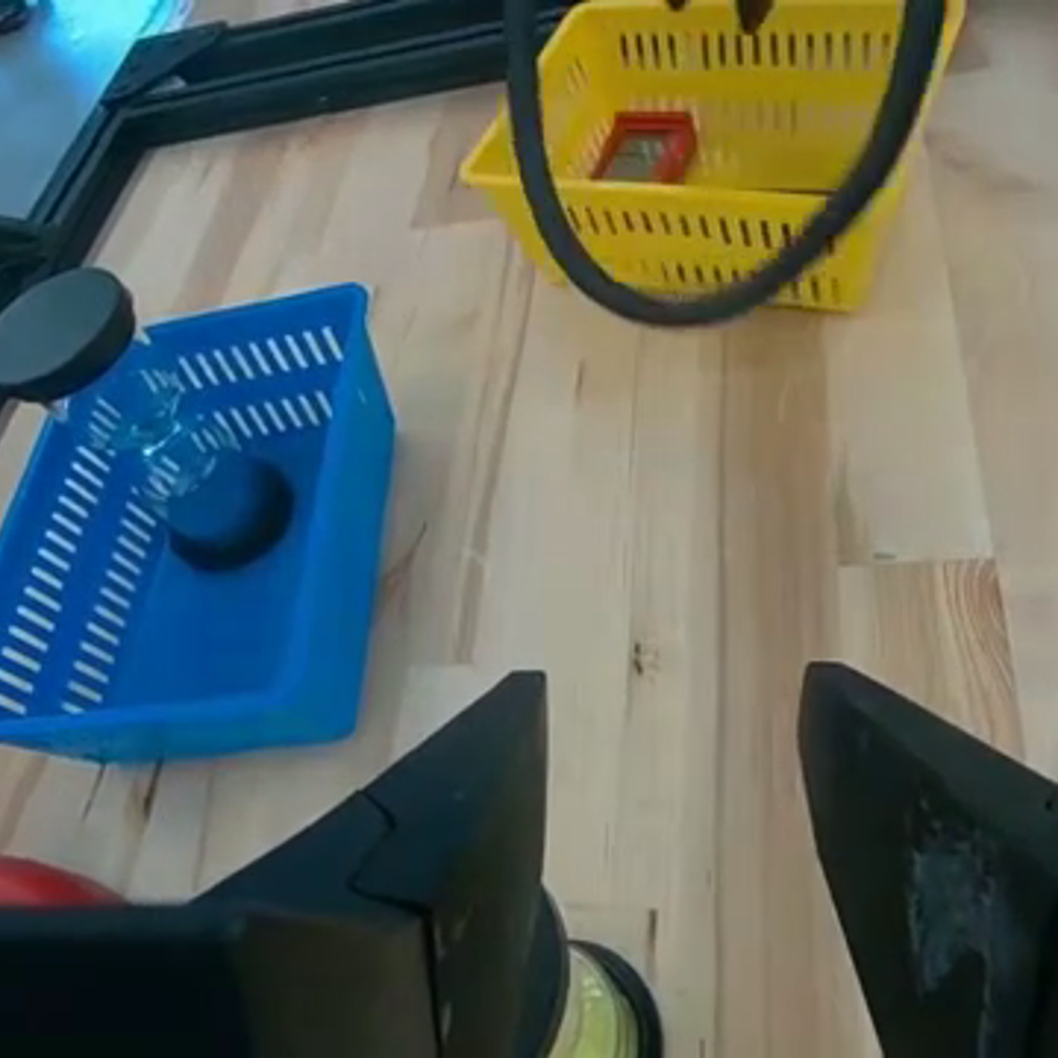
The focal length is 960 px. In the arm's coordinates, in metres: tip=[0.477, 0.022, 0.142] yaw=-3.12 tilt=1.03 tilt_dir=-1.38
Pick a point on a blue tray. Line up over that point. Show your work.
Blue tray: pixel (180, 545)
Going straight down, the gripper lands at: (805, 991)
Gap right in the picture ≈ -0.194 m
Gap up in the picture ≈ 0.147 m
Picture right, in the arm's axes = (cos(yaw), sin(yaw)) = (cos(-3.12), sin(-3.12)) = (-1.000, -0.022)
Picture up, in the arm's axes = (-sin(yaw), cos(yaw)) = (0.022, -1.000)
Move = gap right × picture right + gap up × picture up = -0.194 × (-1.000, -0.022) + 0.147 × (0.022, -1.000) = (0.197, -0.143) m
New position = tip + move = (0.477, 0.022) + (0.197, -0.143) = (0.674, -0.121) m
Length of the move = √(0.197² + (-0.143)²) = 0.243 m
Lined up before the move (within 0.02 m)? 0.243 ≥ 0.02, so no
